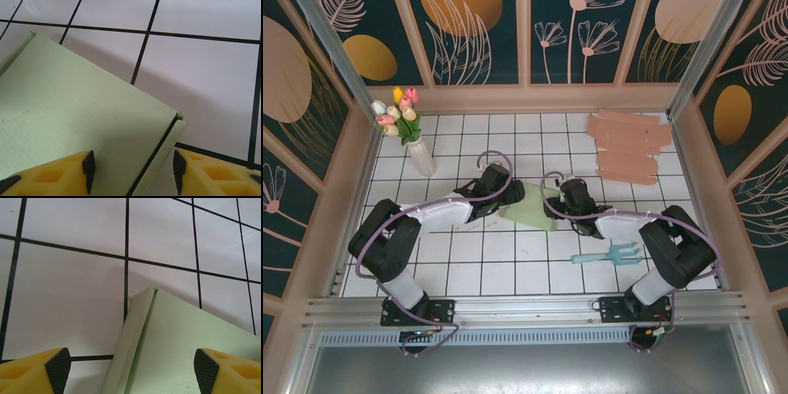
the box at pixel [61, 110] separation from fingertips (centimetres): 6
